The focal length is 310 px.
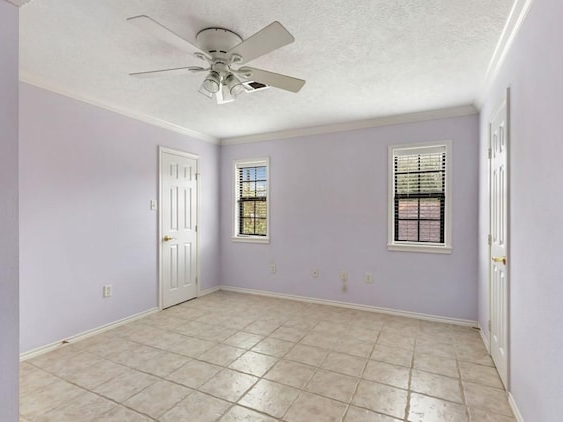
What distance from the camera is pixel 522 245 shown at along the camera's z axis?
189 cm

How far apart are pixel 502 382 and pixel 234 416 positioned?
1.98 m

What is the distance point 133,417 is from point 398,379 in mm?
1902

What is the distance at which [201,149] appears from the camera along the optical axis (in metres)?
4.77

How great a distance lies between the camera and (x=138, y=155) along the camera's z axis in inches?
148

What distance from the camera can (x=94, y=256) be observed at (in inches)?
129

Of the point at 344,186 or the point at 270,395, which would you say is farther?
the point at 344,186

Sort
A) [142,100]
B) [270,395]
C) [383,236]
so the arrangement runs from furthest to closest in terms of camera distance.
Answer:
1. [383,236]
2. [142,100]
3. [270,395]

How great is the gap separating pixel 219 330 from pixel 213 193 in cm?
234

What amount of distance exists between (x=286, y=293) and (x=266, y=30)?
12.2 feet

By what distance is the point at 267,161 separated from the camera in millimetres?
4770

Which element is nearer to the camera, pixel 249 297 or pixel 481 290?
pixel 481 290

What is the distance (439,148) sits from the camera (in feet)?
12.2

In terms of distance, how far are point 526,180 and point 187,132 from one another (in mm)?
3958

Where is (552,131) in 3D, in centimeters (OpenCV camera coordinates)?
(126, -37, 147)

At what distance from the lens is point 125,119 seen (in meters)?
3.59

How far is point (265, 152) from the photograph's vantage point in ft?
15.7

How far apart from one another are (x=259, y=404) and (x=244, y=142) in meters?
3.76

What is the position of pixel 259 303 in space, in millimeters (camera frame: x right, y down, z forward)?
(-315, 1313, 4385)

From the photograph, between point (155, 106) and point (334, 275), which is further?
point (334, 275)

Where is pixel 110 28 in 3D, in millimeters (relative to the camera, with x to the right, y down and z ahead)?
(-1116, -1190, 1992)

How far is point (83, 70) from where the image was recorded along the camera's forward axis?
258 cm

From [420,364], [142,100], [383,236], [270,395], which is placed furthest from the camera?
[383,236]
